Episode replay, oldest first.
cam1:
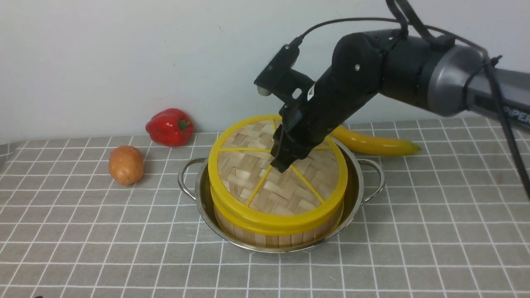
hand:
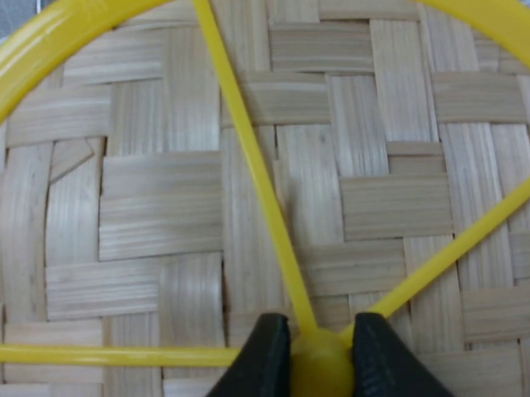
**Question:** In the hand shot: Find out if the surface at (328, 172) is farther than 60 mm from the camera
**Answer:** yes

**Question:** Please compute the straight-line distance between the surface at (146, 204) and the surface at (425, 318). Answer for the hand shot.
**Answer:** 74 mm

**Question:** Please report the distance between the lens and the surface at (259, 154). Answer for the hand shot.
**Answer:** 137 mm

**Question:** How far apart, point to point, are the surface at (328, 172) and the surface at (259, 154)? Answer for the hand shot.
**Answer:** 18 mm

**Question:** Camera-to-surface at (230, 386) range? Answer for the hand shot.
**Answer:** 86 mm

